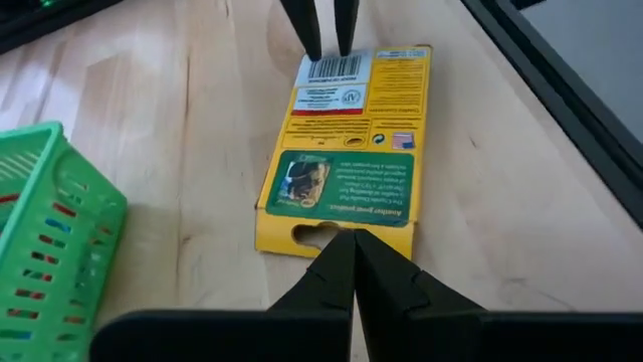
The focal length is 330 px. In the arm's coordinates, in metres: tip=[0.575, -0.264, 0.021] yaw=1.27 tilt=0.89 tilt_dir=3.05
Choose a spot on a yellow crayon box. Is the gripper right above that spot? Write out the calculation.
Yellow crayon box: at (346, 141)
Where the gripper would land: (367, 264)
Offset right in the picture ≈ -0.005 m
Offset up in the picture ≈ 0.058 m
Picture right, in the arm's axes = (cos(yaw), sin(yaw)) = (cos(1.27), sin(1.27)) = (0.296, 0.955)
Picture up, in the arm's axes = (-sin(yaw), cos(yaw)) = (-0.955, 0.296)
Move = offset right × picture right + offset up × picture up = -0.005 × (0.296, 0.955) + 0.058 × (-0.955, 0.296) = (-0.057, 0.012) m
New position = tip + move = (0.575, -0.264) + (-0.057, 0.012) = (0.518, -0.252) m
Length of the move = √((-0.057)² + 0.012²) = 0.058 m
Lined up (within 0.02 m)? 0.058 ≥ 0.02, so no
